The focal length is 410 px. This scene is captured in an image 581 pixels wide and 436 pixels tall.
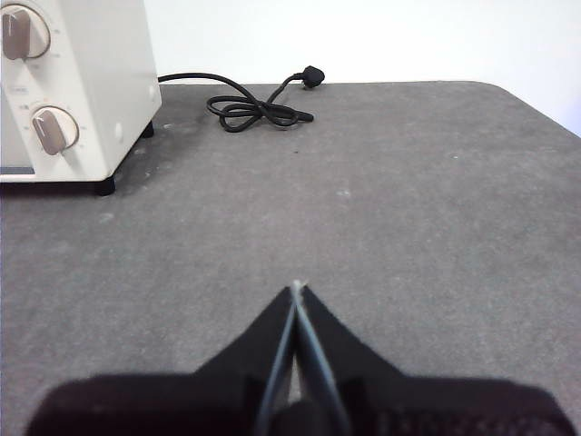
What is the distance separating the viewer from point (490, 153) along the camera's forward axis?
0.50 m

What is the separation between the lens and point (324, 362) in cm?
8.3

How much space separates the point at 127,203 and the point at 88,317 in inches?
5.72

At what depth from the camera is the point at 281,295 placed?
0.383 ft

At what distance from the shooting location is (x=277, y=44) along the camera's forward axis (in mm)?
700

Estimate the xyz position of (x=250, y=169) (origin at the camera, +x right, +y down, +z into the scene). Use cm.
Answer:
(-5.4, -5.3, 46.2)

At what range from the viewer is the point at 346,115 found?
0.61m

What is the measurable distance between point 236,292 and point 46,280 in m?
0.14

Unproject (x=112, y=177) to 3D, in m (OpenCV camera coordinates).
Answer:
(-0.184, -0.039, 0.408)

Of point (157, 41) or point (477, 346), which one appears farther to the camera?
point (157, 41)

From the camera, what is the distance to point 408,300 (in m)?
0.29

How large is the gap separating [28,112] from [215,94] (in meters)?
0.38

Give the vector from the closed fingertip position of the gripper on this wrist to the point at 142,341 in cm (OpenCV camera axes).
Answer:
(-9.8, 5.3, 12.6)

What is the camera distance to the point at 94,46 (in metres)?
0.35

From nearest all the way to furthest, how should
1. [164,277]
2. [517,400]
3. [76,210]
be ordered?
1. [517,400]
2. [164,277]
3. [76,210]

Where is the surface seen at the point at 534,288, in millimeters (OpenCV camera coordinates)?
(175, 53, 305)

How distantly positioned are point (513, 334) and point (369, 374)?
9.20 inches

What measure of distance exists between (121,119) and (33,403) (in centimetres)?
26.9

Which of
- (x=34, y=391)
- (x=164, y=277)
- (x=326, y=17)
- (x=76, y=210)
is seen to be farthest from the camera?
(x=326, y=17)

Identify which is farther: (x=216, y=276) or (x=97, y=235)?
(x=97, y=235)

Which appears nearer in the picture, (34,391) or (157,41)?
(34,391)

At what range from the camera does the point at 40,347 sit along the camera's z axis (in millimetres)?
255

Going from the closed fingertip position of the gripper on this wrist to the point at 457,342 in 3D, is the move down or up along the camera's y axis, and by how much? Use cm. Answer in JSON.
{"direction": "down", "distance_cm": 5.5}

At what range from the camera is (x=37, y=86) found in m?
0.32

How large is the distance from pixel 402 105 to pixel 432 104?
4.8 centimetres

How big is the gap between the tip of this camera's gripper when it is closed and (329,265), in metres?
0.19

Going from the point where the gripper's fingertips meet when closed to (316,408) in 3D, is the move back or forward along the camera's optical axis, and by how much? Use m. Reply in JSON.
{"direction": "back", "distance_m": 0.043}
